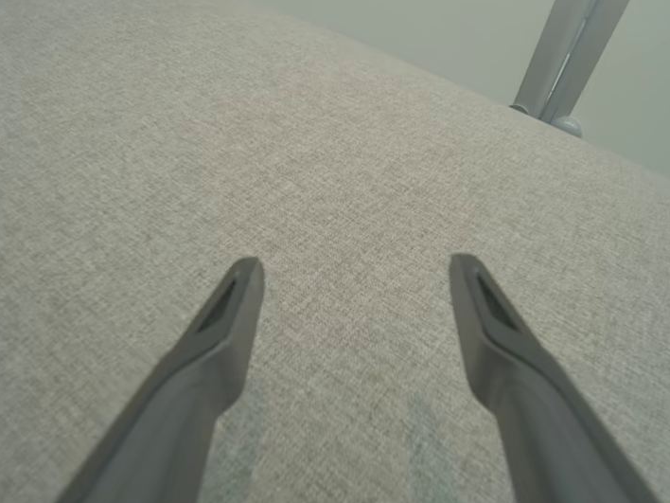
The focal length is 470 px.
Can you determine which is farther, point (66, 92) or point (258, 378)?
point (66, 92)

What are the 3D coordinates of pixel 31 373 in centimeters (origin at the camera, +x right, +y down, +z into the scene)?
(-8.2, 3.3, 12.8)

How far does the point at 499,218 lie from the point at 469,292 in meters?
0.113

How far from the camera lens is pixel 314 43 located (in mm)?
314

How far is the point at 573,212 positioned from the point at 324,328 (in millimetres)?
135

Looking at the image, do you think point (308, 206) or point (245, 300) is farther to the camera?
point (308, 206)

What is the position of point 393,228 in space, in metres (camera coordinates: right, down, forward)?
(0.023, -0.009, 0.182)

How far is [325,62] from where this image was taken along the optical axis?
29.0 cm

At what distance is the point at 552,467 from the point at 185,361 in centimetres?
5.7

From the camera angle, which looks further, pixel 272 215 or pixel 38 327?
pixel 272 215

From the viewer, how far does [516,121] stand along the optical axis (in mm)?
280

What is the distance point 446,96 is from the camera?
0.286 m

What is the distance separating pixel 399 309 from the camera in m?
0.156

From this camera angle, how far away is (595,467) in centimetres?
6.1

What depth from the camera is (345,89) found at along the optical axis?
26.4cm

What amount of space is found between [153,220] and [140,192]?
17mm

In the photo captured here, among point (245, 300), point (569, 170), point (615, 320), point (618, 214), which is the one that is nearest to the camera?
point (245, 300)

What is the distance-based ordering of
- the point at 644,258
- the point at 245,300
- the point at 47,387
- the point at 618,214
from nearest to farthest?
the point at 245,300, the point at 47,387, the point at 644,258, the point at 618,214

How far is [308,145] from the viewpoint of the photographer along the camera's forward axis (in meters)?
0.215

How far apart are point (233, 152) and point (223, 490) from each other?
0.443 ft

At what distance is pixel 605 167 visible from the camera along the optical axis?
256mm

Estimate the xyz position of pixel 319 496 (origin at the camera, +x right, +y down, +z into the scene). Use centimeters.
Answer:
(-0.4, 6.0, 11.5)

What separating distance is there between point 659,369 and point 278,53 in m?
0.254
